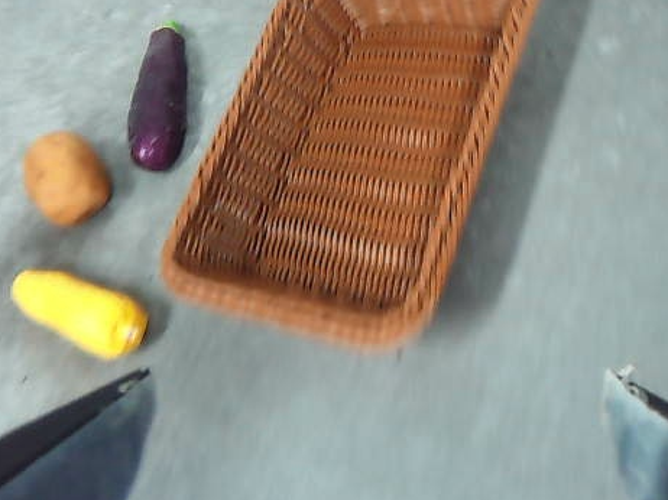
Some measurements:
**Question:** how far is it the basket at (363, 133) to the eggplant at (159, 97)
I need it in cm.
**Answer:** 17.8 cm

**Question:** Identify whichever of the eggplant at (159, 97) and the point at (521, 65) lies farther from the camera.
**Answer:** The eggplant at (159, 97)

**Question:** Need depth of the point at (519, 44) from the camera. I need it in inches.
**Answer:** 15.4 in

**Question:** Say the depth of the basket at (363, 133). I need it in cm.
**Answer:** 47.5 cm

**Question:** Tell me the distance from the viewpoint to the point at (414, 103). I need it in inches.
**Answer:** 18.4 in

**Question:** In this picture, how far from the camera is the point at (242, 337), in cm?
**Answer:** 45.5 cm

